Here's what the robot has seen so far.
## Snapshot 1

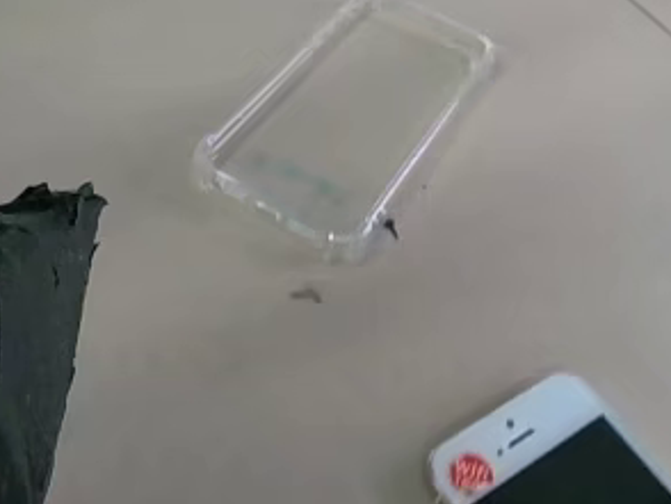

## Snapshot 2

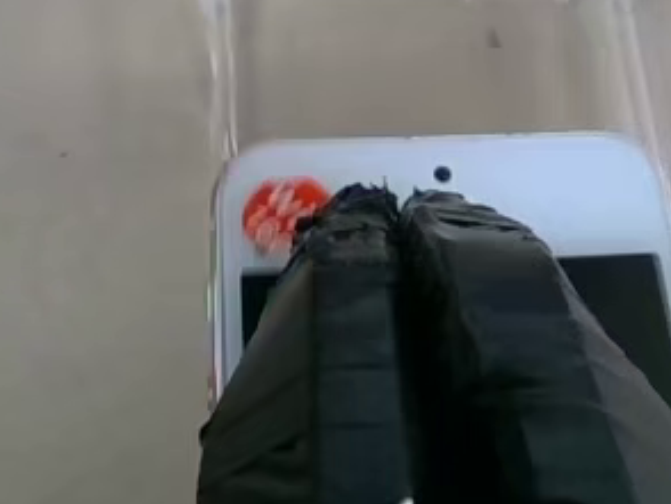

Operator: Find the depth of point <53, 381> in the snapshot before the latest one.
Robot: I'd say 9.0cm.
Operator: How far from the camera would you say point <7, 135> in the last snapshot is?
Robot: It's roughly 12.0cm from the lens.
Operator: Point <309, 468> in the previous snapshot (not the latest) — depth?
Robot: The depth is 23.3cm.
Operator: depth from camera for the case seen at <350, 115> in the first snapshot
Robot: About 30.8cm.
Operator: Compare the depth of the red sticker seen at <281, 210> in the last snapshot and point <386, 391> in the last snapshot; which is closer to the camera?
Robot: Point <386, 391> in the last snapshot, by the look of it.
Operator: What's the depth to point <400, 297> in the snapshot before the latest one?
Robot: I'd say 26.7cm.
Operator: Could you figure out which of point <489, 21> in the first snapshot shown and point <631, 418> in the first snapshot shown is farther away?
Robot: Point <489, 21> in the first snapshot shown is the more distant one.
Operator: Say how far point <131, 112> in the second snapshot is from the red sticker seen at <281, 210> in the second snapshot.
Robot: It's about 3.0cm.
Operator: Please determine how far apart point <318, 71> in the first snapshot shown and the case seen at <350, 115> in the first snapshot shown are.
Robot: Roughly 2.3cm.
